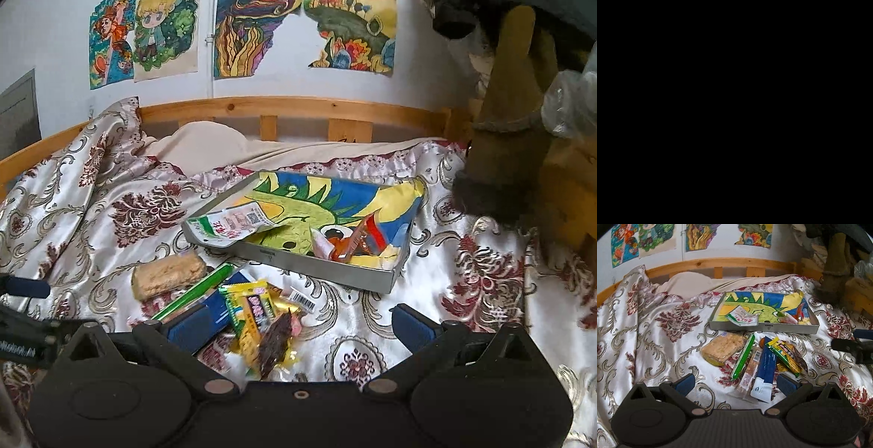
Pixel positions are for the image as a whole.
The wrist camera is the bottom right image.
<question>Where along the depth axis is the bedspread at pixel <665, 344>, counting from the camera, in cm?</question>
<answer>31.2 centimetres</answer>
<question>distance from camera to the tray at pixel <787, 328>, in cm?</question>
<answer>35.6 centimetres</answer>
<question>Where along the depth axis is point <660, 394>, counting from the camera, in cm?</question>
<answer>8.0 centimetres</answer>
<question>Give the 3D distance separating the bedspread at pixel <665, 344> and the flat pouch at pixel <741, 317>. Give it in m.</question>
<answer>0.236 metres</answer>
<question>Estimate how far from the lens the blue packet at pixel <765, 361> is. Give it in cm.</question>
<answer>26.8 centimetres</answer>
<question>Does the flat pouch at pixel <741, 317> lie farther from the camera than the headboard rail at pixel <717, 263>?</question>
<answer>no</answer>
